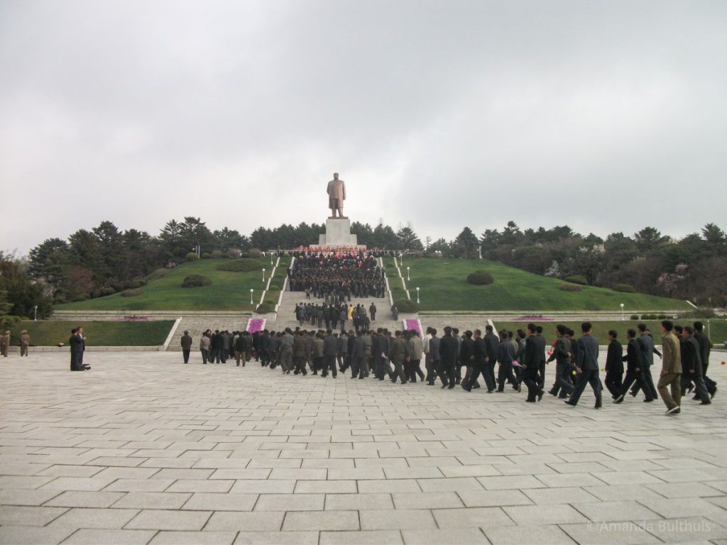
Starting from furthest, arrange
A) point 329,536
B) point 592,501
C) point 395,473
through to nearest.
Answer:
point 395,473 > point 592,501 > point 329,536

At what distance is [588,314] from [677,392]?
29.2 m

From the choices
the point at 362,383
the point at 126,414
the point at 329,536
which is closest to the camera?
the point at 329,536

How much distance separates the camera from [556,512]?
4.07m

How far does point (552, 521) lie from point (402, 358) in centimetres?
970

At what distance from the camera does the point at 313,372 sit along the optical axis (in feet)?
53.7

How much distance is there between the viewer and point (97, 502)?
4277 mm

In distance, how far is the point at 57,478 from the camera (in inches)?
193

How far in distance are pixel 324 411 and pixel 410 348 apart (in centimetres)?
516

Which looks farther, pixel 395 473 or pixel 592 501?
pixel 395 473

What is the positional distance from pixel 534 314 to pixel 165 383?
90.0 ft

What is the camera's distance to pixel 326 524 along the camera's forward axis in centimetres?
381

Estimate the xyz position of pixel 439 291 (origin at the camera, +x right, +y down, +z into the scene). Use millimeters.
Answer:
(6610, 1645, 41562)

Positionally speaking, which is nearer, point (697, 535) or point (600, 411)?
point (697, 535)

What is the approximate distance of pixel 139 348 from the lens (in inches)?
1059

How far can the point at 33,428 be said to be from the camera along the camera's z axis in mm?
7148

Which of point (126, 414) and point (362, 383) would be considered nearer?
point (126, 414)

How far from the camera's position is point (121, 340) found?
2762 centimetres

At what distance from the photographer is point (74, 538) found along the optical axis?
3.53 meters

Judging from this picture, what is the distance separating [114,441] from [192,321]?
85.1ft

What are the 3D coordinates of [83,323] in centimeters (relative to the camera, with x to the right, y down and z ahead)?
(-1708, 314, 2900)

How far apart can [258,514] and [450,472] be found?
2.17 m

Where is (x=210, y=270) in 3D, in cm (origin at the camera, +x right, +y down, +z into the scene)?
(-1683, -20, 5231)
